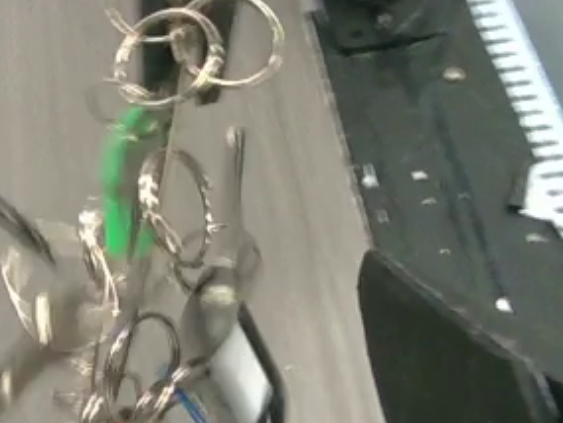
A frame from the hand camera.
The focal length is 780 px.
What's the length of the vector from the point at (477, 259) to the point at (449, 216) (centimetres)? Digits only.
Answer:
3
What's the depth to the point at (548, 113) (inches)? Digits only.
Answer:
19
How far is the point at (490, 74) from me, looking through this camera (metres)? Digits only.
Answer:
0.50
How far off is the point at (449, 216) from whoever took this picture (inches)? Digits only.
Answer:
18
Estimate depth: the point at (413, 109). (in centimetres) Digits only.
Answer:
49
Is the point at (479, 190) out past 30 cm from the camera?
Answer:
Yes
